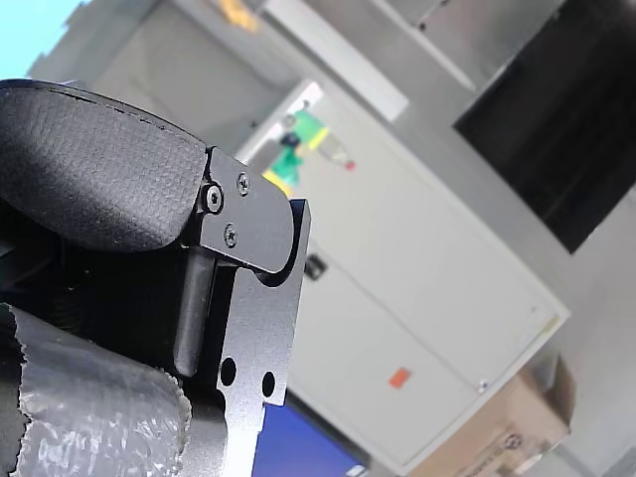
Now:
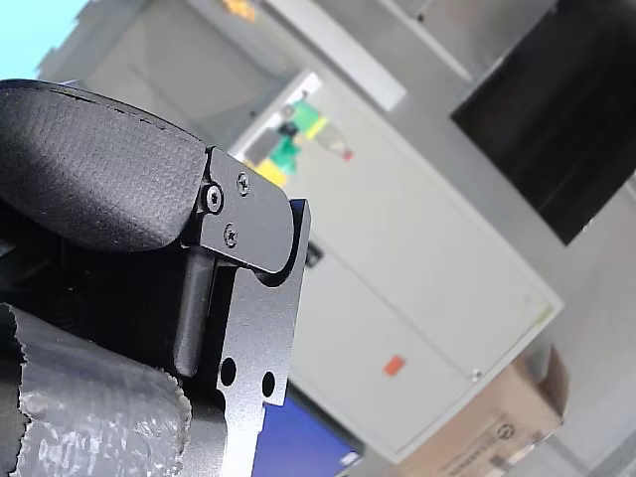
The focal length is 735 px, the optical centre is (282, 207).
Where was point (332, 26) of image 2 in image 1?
[333, 36]
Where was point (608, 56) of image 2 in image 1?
[611, 62]
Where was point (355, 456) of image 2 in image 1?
[361, 469]
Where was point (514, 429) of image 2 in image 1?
[521, 439]
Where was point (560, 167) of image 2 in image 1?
[565, 175]
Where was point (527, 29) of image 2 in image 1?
[529, 36]
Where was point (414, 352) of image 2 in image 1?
[420, 363]
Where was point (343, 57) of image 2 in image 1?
[344, 67]
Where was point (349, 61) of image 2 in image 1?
[351, 71]
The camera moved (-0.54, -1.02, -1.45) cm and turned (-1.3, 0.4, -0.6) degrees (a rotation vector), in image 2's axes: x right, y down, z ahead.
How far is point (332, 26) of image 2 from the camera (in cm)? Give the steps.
Match in image 1: (333, 36)
Lens distortion: too large to triangulate
Depth by eye ~ 185.8 cm
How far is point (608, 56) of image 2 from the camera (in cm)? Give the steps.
Match in image 1: (611, 62)
Lens distortion: too large to triangulate
Depth by eye ~ 189.4 cm
